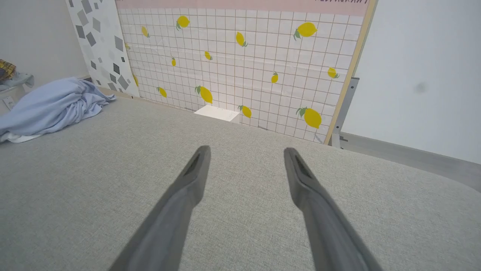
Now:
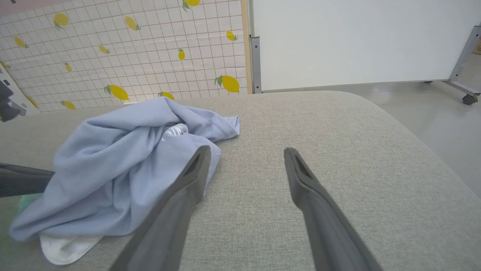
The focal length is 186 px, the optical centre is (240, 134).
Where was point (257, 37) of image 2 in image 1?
[357, 79]
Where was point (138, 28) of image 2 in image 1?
[245, 44]
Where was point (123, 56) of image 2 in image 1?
[222, 65]
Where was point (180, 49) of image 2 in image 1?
[275, 72]
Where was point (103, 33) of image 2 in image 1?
[212, 42]
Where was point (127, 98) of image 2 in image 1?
[211, 101]
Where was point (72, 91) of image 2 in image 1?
[169, 81]
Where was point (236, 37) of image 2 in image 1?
[337, 76]
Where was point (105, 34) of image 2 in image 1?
[214, 43]
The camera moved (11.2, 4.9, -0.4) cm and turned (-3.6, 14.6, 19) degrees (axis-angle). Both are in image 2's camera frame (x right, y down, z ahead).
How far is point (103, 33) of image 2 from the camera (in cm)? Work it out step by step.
Match in image 1: (212, 42)
Lens distortion: too large to triangulate
Estimated depth ≈ 79.7 cm
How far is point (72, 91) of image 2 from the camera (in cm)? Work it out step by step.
Match in image 1: (169, 81)
Lens distortion: too large to triangulate
Estimated depth ≈ 96.6 cm
